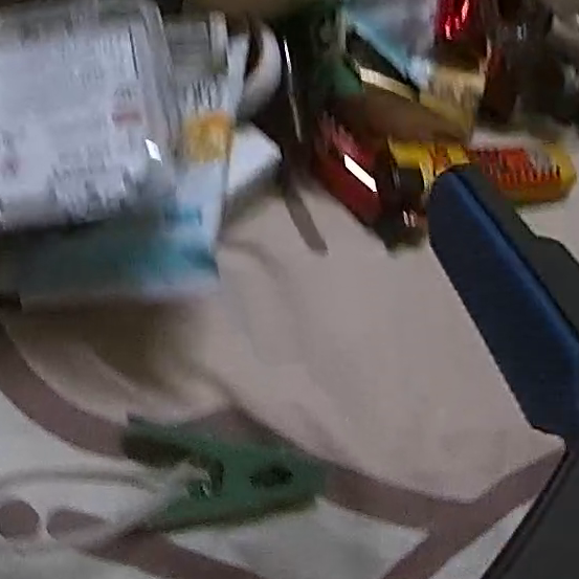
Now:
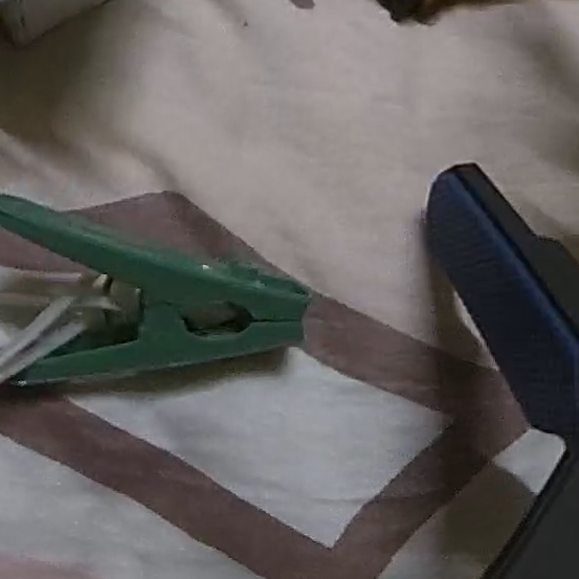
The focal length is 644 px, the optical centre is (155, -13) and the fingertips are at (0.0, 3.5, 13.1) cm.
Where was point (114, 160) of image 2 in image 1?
[193, 386]
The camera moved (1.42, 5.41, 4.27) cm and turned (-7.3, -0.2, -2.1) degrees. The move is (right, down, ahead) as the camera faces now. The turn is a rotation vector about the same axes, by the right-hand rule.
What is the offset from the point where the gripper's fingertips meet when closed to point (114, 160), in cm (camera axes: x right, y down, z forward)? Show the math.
Same point in image 1: (193, 386)
Lens distortion: too large to triangulate
Depth: about 11.6 cm
Right of the camera = (x - centre x) * depth / focal length = (114 - 155) * 11.6 / 644 = -0.7 cm
Down from the camera = (y - centre y) * depth / focal length = (160 - (-13)) * 11.6 / 644 = 3.1 cm
From the fingertips = (right, down, depth) - fingertips = (-0.7, 3.1, 11.6) - (0.0, 3.5, 13.1) = (-0.7, -0.4, -1.5) cm
Between the fingers? yes
